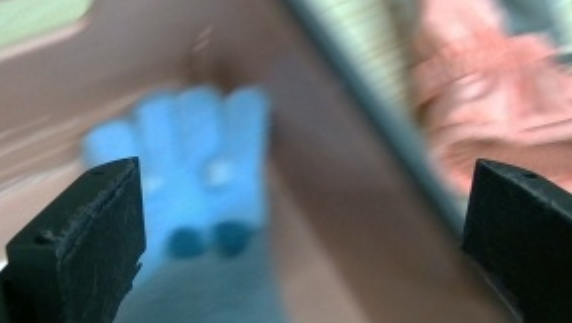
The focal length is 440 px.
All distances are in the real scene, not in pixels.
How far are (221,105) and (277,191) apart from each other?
48 mm

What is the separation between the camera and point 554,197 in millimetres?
77

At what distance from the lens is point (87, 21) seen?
0.507ft

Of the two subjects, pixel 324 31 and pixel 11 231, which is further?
pixel 11 231

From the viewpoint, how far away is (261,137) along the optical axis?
178 mm

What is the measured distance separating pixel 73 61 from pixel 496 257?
159 millimetres

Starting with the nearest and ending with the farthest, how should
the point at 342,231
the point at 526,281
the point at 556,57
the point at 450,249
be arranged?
the point at 526,281
the point at 450,249
the point at 342,231
the point at 556,57

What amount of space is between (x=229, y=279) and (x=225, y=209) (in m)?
0.027

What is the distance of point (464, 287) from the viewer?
0.125m

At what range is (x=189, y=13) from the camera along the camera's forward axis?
0.169 metres

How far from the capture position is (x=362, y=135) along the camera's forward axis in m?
0.134

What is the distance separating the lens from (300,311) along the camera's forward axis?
188 mm

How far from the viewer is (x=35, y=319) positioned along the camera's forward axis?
0.063 metres

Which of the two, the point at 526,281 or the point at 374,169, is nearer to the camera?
the point at 526,281

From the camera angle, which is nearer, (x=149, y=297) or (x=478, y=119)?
(x=149, y=297)

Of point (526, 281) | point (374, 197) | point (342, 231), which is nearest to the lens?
point (526, 281)

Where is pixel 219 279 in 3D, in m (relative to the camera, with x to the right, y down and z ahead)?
(-0.025, 0.045, 0.165)

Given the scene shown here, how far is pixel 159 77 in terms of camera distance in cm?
19.9

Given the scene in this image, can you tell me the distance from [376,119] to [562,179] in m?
0.139

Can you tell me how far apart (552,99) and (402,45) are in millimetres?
87

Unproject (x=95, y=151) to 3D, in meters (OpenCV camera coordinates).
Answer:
(-0.080, -0.004, 0.179)

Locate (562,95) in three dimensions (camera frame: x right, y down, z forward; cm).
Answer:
(11.8, -2.8, 18.9)
